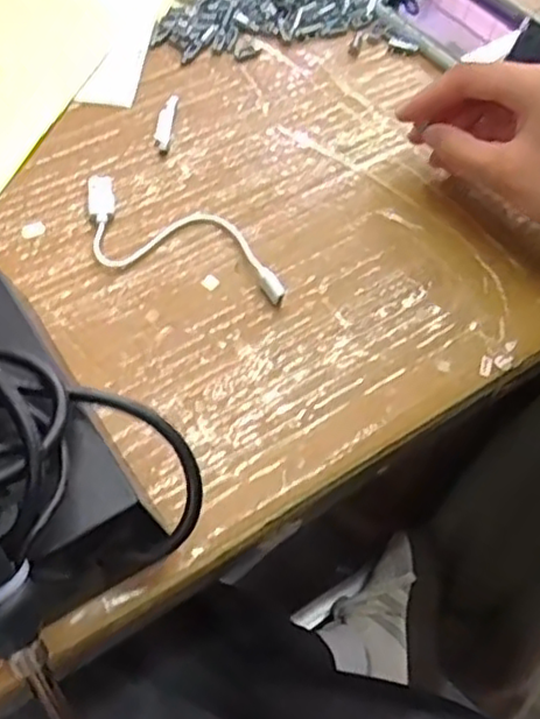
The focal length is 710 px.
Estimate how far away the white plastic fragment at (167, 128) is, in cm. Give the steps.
Edges: (172, 95), (159, 154)
Actual span ~ 3.5 cm
Apparent span = sqrt((172 - 159)**2 + (154 - 95)**2) = 60 px
Distance from the camera = focal length * actual span / apparent span = 710 * 3.5 / 60 = 41.4 cm
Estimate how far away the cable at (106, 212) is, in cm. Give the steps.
Edges: (89, 216), (283, 284)
Actual span ~ 10.6 cm
Apparent span = sqrt((283 - 89)**2 + (284 - 216)**2) = 206 px
Distance from the camera = focal length * actual span / apparent span = 710 * 10.6 / 206 = 36.5 cm
